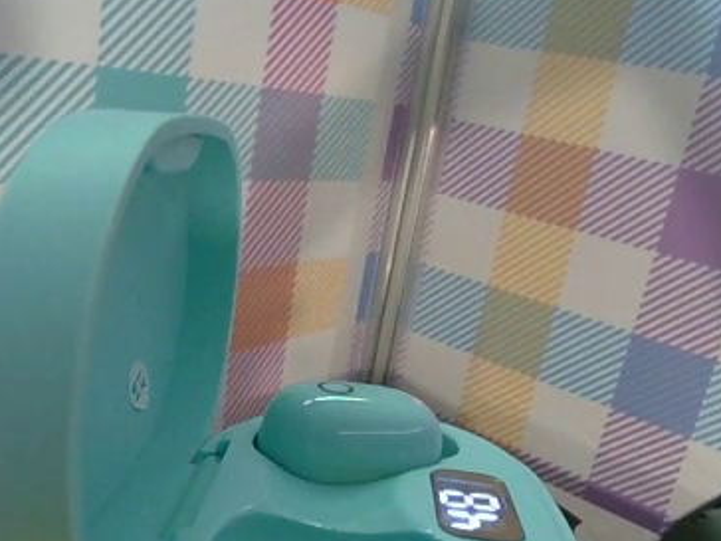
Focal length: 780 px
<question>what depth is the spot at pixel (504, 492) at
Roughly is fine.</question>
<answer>about 0.08 meters</answer>
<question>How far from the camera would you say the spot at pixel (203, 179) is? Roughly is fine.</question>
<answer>about 0.09 meters</answer>
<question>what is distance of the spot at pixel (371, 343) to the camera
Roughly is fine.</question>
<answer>about 0.99 meters</answer>
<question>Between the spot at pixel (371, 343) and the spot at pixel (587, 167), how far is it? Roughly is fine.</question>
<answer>about 0.34 meters</answer>
